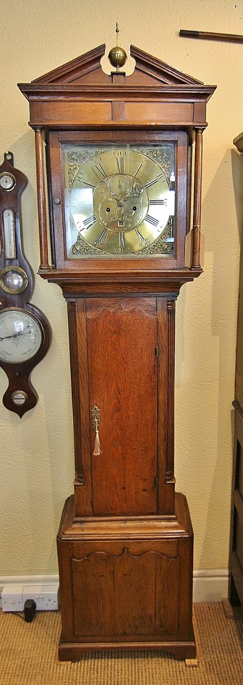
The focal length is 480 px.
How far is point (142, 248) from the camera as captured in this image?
1369mm

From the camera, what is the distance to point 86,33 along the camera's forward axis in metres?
1.55

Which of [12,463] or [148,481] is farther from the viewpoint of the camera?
[12,463]

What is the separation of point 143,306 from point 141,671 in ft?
4.11

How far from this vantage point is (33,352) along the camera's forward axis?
1.72 metres

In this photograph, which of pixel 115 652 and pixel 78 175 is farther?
pixel 115 652

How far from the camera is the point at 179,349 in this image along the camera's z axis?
5.79 ft

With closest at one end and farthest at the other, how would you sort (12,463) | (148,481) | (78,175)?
(78,175)
(148,481)
(12,463)

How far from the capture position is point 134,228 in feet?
4.47

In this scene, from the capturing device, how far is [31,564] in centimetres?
193

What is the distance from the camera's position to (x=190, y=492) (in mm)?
1880

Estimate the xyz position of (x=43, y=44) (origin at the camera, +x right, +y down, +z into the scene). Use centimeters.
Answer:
(-26, -97, 156)

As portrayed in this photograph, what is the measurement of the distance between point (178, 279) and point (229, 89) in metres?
0.72

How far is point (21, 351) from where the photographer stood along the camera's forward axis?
1.72 metres

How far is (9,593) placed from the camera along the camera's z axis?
1.89 meters

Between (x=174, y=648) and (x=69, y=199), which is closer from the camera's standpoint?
(x=69, y=199)

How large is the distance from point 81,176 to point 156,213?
232 millimetres

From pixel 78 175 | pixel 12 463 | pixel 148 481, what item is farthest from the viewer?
pixel 12 463

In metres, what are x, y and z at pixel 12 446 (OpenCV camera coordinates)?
(-0.42, 0.40, 1.83)

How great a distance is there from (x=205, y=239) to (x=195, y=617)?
4.75ft

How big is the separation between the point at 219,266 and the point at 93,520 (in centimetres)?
98

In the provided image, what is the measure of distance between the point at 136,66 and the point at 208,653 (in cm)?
192

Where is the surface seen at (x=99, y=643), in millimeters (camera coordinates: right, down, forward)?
(-75, 1042, 1655)
